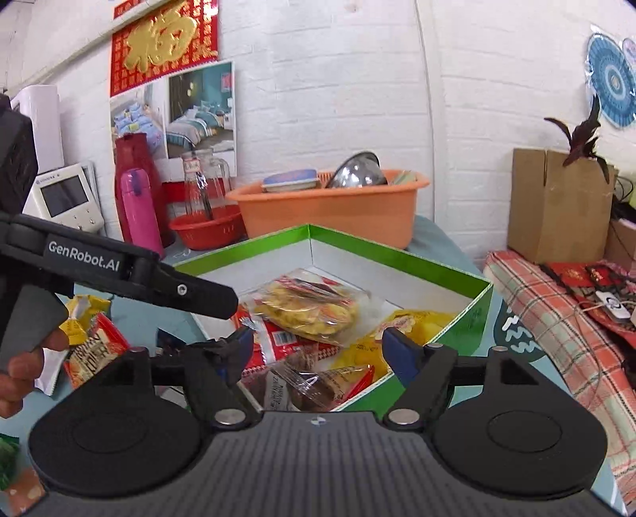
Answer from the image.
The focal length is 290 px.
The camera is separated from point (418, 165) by 59.4 cm.
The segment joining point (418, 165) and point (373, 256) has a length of 37.4 cm.
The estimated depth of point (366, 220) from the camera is 40.0 cm.
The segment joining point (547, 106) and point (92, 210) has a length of 123.7 cm.
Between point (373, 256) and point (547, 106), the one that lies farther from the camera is point (547, 106).
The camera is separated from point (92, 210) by 65.2 cm.
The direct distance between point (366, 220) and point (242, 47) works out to 49.0 cm.
